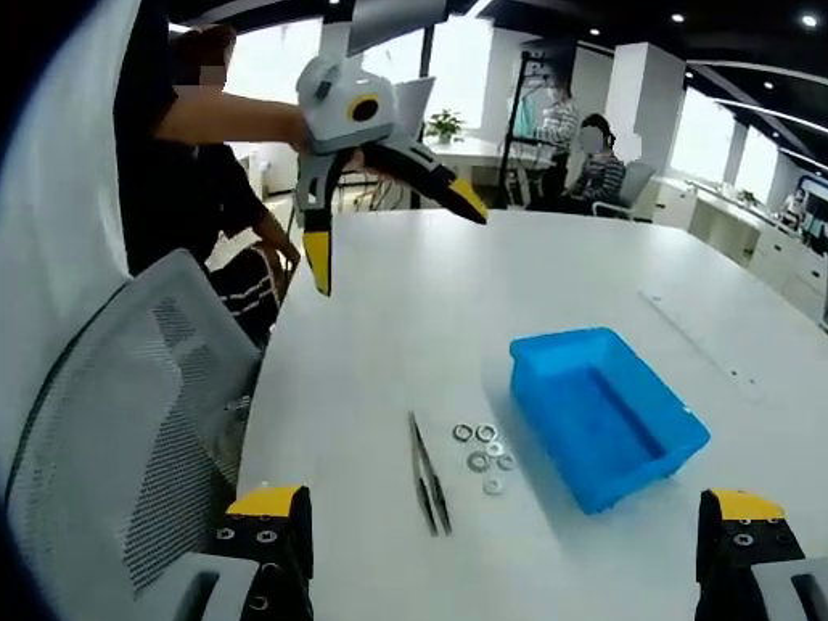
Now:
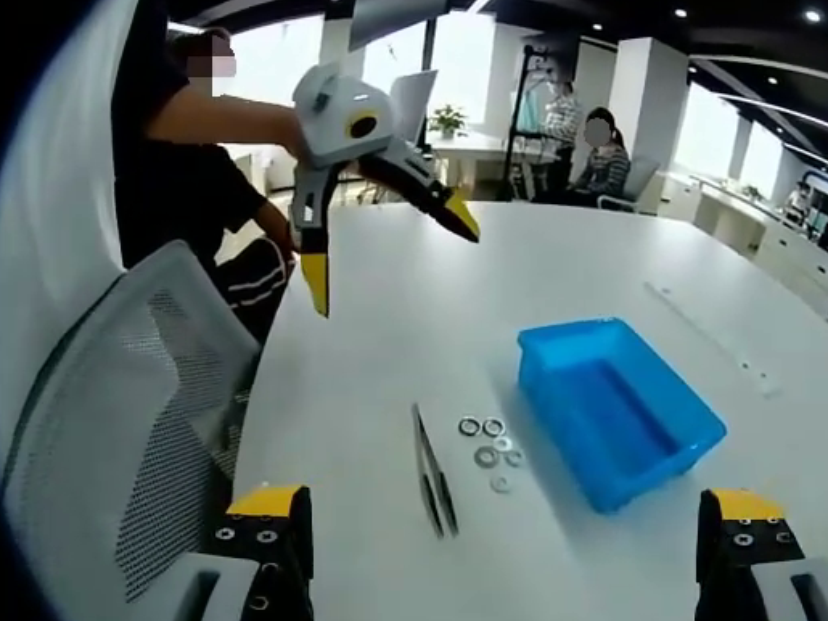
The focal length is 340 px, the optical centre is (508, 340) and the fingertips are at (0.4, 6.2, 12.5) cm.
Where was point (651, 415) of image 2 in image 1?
[639, 421]
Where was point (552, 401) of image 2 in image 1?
[542, 408]
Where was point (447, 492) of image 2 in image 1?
[441, 495]
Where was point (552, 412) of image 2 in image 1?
[542, 418]
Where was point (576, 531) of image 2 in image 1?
[565, 533]
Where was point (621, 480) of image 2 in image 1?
[608, 483]
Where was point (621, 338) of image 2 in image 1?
[610, 347]
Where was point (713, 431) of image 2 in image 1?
[696, 437]
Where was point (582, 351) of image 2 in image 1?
[572, 359]
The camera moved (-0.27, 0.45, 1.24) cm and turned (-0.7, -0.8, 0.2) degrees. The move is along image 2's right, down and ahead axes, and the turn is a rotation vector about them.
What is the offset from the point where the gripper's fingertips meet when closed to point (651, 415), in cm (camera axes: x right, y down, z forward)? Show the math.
Same point in image 1: (639, 421)
Lens distortion: small
With the camera's turn undone = (639, 421) rotated by (0.7, 0.8, -0.2) degrees = (644, 417)
Parallax in x = 644 - 651 = -7 px, too small to triangulate
Estimated depth ~ 30.1 cm
Right of the camera ~ 13.8 cm
Down from the camera ~ 7.3 cm
Offset = (right, down, depth) - fingertips = (13.8, 7.3, 30.1) - (0.4, 6.2, 12.5) = (13.4, 1.1, 17.6) cm
Between the fingers? no
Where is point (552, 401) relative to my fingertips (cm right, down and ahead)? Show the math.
Same point in image 1: (542, 408)
Lens distortion: small
With the camera's turn undone = (542, 408) rotated by (0.7, 0.8, -0.2) degrees = (547, 404)
Parallax in x = 547 - 552 = -5 px, too small to triangulate
Estimated depth ~ 26.4 cm
Right of the camera = (x - centre x) * depth / focal length = (552 - 508) * 26.4 / 340 = 3.4 cm
Down from the camera = (y - centre y) * depth / focal length = (401 - 340) * 26.4 / 340 = 4.7 cm
Offset = (right, down, depth) - fingertips = (3.4, 4.7, 26.4) - (0.4, 6.2, 12.5) = (3.0, -1.5, 13.9) cm
Between the fingers? no
